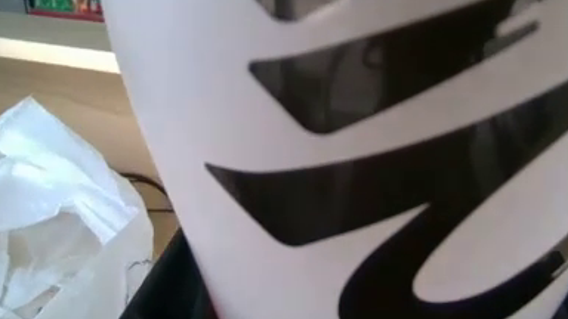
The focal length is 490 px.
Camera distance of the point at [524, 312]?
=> Close to 6.3 centimetres.
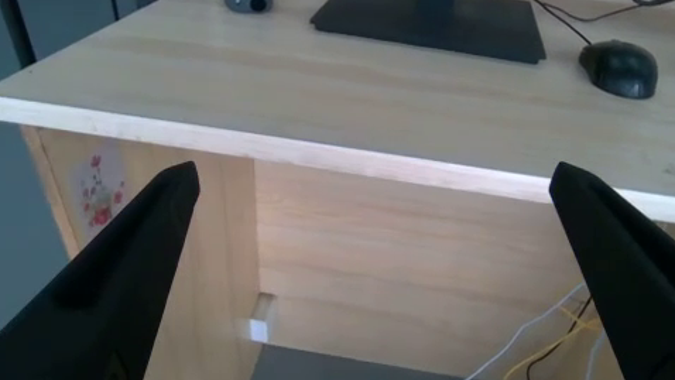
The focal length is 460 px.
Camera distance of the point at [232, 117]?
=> Close to 29.5 centimetres.
